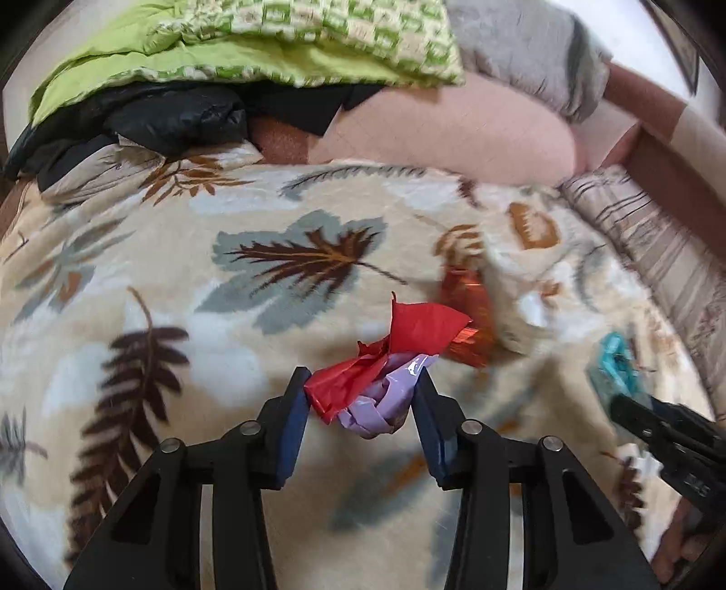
**Tell me the distance between pixel (293, 180) and the crumpled red-and-lilac wrapper @ (377, 377).**
around 28.0 centimeters

**Between pixel (559, 106) and the crumpled red-and-lilac wrapper @ (377, 377), which is at greater depth?**
pixel (559, 106)

**What distance separates pixel (259, 233) from the camera?**
around 22.7 centimeters

**Of pixel (293, 180) and pixel (390, 244), which has the smaller depth?**
pixel (390, 244)

**Which one is deeper in the image, pixel (216, 303) or pixel (182, 427)?**
pixel (216, 303)

**Let me check the distance from pixel (390, 244) to pixel (216, 303).**
around 15.3 centimeters

**What distance separates pixel (340, 208) from the camera?**
around 27.2 centimeters

